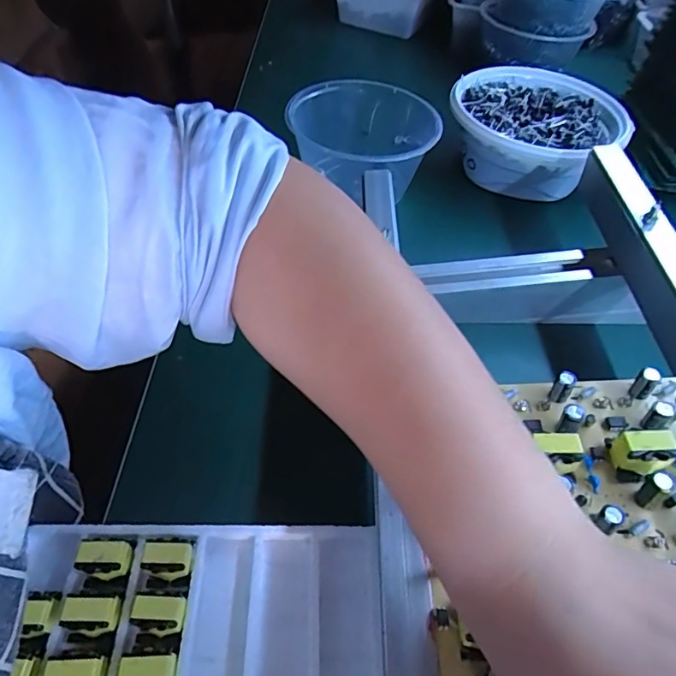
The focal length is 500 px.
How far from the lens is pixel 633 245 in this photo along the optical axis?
0.361 meters

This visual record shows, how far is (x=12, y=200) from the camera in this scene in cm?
16.3

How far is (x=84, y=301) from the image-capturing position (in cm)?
19.1

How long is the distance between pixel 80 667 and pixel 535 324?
37.7cm

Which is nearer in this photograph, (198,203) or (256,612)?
(198,203)

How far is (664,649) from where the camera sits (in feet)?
0.441

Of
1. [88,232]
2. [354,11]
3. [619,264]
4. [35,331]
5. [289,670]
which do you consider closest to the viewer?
[88,232]

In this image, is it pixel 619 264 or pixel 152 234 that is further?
pixel 619 264

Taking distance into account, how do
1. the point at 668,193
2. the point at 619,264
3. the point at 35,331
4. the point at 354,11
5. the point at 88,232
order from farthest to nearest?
the point at 354,11 → the point at 668,193 → the point at 619,264 → the point at 35,331 → the point at 88,232

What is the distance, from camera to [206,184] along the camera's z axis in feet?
0.647

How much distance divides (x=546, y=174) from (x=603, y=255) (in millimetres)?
131

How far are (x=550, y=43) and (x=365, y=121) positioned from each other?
263mm

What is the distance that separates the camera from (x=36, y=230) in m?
0.169

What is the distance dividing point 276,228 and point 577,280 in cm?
26.8

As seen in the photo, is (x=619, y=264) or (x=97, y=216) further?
(x=619, y=264)

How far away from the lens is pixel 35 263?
17.4 cm

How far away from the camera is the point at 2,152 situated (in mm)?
162

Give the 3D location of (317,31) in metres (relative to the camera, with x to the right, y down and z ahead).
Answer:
(-0.043, -0.628, 1.029)

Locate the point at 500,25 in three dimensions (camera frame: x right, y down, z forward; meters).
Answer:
(0.204, -0.393, 0.632)

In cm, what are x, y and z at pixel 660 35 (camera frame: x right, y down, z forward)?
(36.3, -34.1, 56.5)

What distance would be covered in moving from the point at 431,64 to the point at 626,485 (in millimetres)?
715

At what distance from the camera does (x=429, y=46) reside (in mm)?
759

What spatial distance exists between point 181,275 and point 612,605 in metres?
0.189
